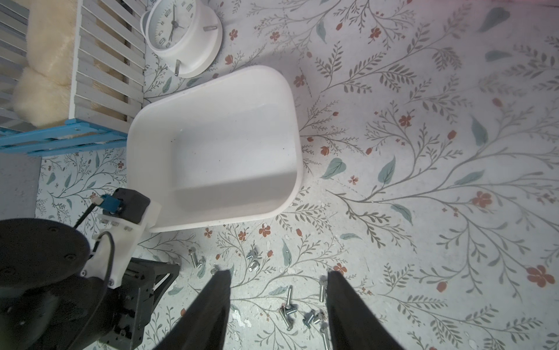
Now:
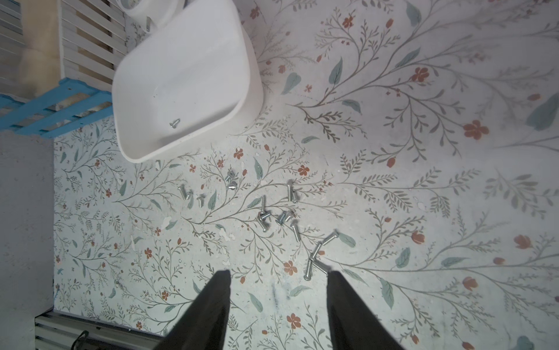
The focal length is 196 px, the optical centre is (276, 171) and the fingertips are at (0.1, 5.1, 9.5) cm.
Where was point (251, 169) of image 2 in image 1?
[278, 252]
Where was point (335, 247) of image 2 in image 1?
out of view
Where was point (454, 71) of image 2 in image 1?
[520, 206]
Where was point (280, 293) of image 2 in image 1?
out of view
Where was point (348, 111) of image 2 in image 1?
[398, 217]
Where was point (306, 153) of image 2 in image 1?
[344, 251]
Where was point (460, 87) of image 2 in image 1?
[526, 225]
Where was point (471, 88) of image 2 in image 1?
[538, 229]
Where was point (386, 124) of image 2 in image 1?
[439, 243]
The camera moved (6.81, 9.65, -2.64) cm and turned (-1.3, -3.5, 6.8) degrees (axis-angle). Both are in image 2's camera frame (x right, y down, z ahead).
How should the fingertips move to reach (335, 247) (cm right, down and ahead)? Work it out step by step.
In image 1: out of view, so can't triangulate
Estimated depth ≈ 24.4 cm
Right of the camera ≈ 7.3 cm
Down from the camera ≈ 8.8 cm
Offset = (right, down, depth) - fingertips = (7.3, 8.8, 24.4) - (0.1, 5.1, 9.5) = (7.2, 3.7, 14.9) cm
Is that point where the fingertips would close? no
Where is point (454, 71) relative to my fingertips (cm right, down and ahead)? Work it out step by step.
In image 1: (520, 206)
Lens distortion: small
Without the rotation = (520, 206) rotated by (1.3, 3.5, -6.8) degrees = (555, 172)
Shift in x = 555 - 454 = 101 px
Pixels from centre = 555 - 276 = 279 px
Depth = (focal length × move right - pixels from centre × move ahead) / shift = (196 × 6.81 - 279 × (-2.64)) / 101 = (1334.76 - (-736.56)) / 101 = 2071.32 / 101 = 20.5 cm
Right of the camera ≈ 18.6 cm
Down from the camera ≈ -9.8 cm
Offset = (right, down, depth) - fingertips = (18.6, -9.8, 20.5) - (0.1, 5.1, 9.5) = (18.5, -14.9, 11.0) cm
Is that point where the fingertips would close? no
